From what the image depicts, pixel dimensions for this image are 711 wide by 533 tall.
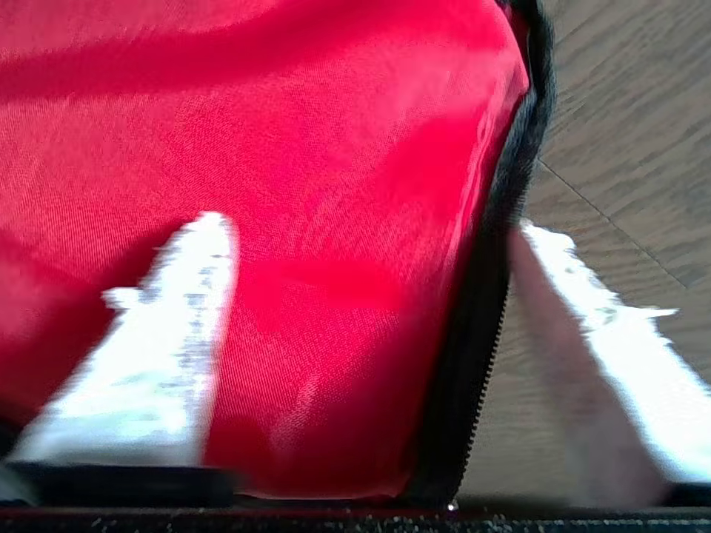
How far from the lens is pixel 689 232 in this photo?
0.245 metres

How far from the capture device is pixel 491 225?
0.133 metres

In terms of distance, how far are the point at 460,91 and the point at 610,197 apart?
0.443 ft

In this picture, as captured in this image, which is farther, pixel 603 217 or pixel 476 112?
pixel 603 217

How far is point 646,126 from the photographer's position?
8.30 inches

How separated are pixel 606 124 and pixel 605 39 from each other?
3.7 centimetres

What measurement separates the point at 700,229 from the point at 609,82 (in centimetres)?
9.6

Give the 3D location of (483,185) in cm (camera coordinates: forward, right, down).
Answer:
(13.6, 3.6, -2.3)

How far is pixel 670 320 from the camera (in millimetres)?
289

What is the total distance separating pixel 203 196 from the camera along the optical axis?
0.127 metres

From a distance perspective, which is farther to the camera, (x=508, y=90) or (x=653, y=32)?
(x=653, y=32)

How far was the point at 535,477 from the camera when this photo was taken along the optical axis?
453 mm

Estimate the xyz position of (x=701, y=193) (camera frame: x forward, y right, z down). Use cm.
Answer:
(22.9, 16.1, -3.4)

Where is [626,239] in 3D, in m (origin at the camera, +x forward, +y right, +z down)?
(0.253, 0.139, -0.014)

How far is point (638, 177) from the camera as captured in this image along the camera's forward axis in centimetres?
22.7

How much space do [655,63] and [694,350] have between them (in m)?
0.196

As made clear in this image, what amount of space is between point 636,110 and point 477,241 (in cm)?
12.6

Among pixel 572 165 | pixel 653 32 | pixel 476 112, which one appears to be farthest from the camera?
pixel 572 165

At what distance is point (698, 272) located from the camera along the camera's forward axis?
262 mm

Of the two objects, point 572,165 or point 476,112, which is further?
point 572,165

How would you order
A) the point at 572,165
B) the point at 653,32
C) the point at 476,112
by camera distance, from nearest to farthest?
the point at 476,112, the point at 653,32, the point at 572,165

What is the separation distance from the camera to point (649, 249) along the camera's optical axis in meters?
0.255

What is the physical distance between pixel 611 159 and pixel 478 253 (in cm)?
13.1
